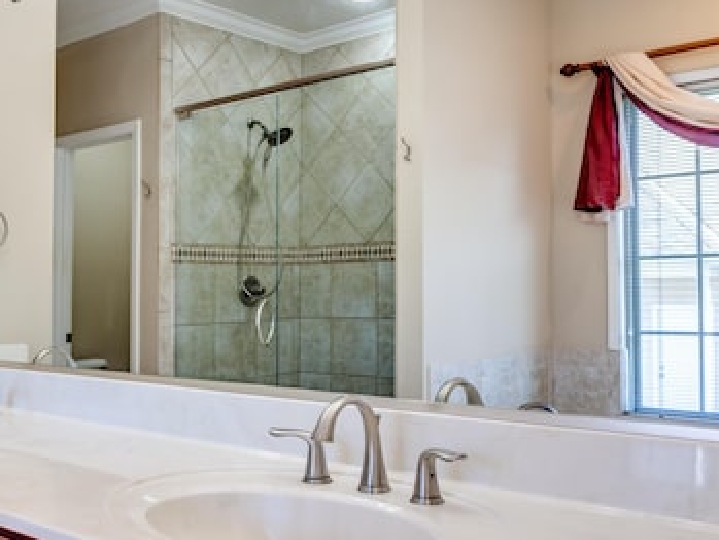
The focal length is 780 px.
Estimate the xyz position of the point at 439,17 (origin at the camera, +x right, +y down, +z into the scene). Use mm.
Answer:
(125, -403, 1276)

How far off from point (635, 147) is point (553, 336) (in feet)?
0.91

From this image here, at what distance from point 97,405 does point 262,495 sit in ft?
2.19

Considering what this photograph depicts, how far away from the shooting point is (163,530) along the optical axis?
108 cm

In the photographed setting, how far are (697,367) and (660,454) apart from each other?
12 centimetres

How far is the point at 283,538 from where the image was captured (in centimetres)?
114

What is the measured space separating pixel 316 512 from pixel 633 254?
56 centimetres

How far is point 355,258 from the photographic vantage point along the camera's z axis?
4.45ft

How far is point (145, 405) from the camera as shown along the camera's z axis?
158 cm

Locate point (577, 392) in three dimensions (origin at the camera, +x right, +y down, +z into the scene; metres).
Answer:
(0.30, 0.17, 1.14)

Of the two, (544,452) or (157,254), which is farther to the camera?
(157,254)

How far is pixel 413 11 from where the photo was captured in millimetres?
1299

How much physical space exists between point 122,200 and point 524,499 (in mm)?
1066

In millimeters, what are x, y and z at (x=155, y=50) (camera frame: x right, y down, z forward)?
(-441, -474, 1650)

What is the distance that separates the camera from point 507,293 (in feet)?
3.84

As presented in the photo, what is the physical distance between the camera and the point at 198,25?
1.58 meters

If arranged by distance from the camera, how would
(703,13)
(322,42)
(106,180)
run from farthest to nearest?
(106,180)
(322,42)
(703,13)

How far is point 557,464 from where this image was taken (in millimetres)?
1130

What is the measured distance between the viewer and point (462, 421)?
1202 mm

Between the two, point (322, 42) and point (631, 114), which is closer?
point (631, 114)

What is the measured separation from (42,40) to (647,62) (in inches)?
59.3

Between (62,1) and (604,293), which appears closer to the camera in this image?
(604,293)

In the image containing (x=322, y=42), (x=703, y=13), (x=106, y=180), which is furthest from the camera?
(x=106, y=180)
